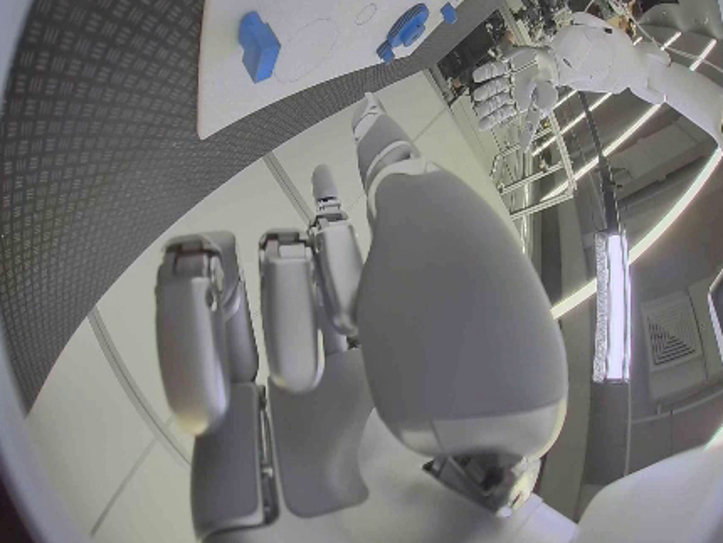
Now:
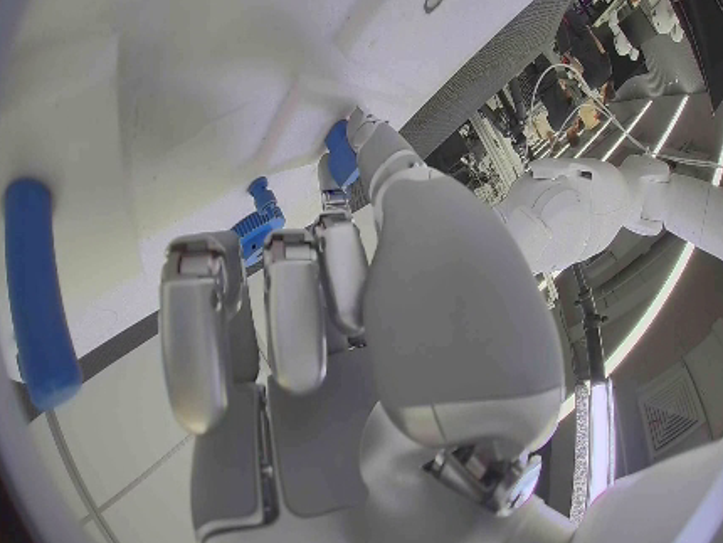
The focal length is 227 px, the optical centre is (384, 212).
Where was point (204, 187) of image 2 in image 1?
out of view
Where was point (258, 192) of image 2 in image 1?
out of view
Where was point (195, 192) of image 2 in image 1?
out of view
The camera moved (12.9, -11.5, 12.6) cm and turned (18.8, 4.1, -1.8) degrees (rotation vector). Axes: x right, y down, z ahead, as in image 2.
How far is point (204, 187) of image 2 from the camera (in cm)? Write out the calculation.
Match in image 1: out of view, so can't triangulate
Estimated depth: about 9.1 cm
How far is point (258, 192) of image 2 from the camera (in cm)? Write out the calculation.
Match in image 1: out of view, so can't triangulate
Estimated depth: about 12.8 cm
